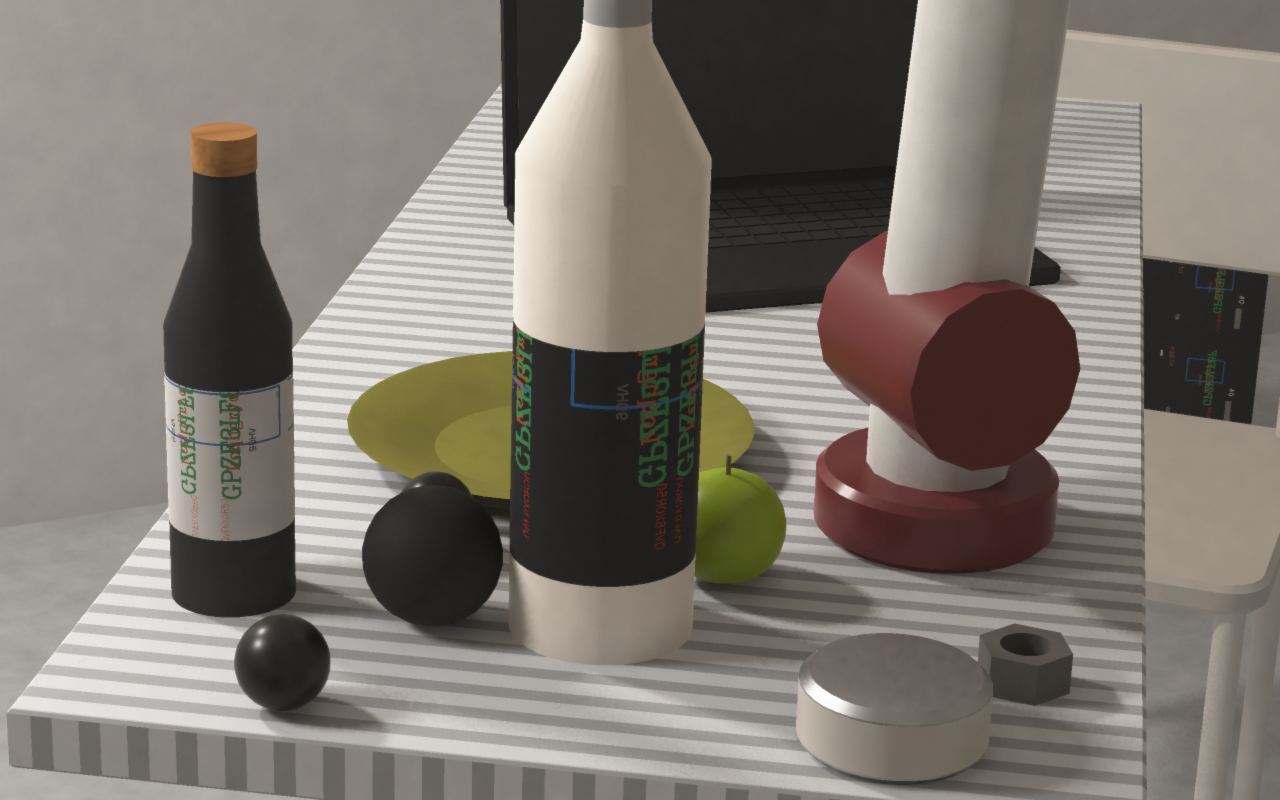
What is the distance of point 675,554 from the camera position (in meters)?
1.351

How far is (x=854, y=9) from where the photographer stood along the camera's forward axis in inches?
79.22

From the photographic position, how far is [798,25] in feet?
6.569

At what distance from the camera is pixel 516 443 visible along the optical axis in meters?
1.343

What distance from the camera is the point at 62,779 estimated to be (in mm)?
3170

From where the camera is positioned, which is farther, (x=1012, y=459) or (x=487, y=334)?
(x=487, y=334)

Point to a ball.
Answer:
[282, 662]

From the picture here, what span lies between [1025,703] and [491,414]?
1.372 feet

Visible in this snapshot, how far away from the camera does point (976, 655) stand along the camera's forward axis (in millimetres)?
1375

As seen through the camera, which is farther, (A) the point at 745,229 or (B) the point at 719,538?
(A) the point at 745,229

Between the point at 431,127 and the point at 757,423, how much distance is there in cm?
227.4

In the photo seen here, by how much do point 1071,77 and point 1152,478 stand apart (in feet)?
1.349

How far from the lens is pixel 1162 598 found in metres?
2.647

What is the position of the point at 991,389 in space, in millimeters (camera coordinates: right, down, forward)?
(173, -5, 1436)

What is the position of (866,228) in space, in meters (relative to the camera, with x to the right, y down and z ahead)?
(0.150, -0.114, 1.939)

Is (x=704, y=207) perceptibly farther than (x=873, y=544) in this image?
No

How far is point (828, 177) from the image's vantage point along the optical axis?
2038 millimetres

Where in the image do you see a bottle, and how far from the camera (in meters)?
(608, 353), 1.298 meters

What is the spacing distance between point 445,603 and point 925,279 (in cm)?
28.8
